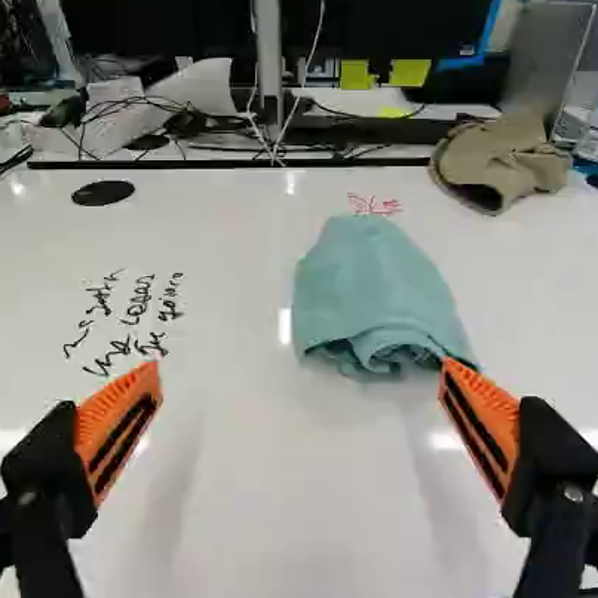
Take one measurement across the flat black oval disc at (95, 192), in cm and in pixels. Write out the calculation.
True size ≈ 8.8 cm
Opposite edges: (71, 192), (132, 192)
Size in pixels = 132 - 71 = 61 px
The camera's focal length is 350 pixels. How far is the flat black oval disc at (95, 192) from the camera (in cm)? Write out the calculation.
Depth = focal length * true size / size in pixels = 350 * 8.8 / 61 = 50.5 cm
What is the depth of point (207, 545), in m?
0.195
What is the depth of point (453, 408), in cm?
16.5
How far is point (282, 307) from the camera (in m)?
0.347
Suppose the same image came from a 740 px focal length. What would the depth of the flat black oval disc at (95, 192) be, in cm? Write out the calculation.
Depth = focal length * true size / size in pixels = 740 * 8.8 / 61 = 106.8 cm
